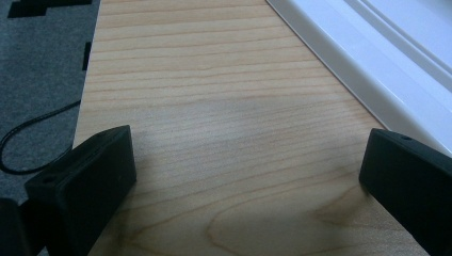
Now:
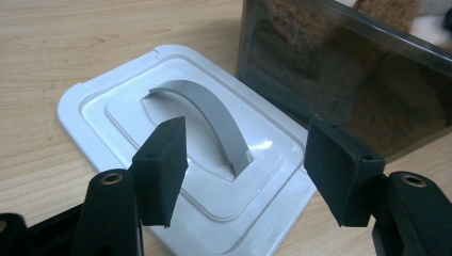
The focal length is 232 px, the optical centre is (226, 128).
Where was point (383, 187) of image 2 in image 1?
on the gripper
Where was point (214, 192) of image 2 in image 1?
out of view
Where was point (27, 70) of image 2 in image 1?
out of view
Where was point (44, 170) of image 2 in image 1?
[224, 21]
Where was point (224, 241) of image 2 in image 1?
out of view
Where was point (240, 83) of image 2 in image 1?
out of view
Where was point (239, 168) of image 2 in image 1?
out of view
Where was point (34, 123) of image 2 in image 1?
out of view
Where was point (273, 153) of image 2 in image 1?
out of view
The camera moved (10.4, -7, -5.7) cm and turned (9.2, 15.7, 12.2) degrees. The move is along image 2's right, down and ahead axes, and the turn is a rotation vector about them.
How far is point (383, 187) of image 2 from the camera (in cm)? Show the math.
Same point in image 1: it moves with the camera, so can't triangulate
Depth ≈ 7.0 cm
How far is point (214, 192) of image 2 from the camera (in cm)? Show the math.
Same point in image 1: out of view, so can't triangulate
Depth ≈ 19.4 cm
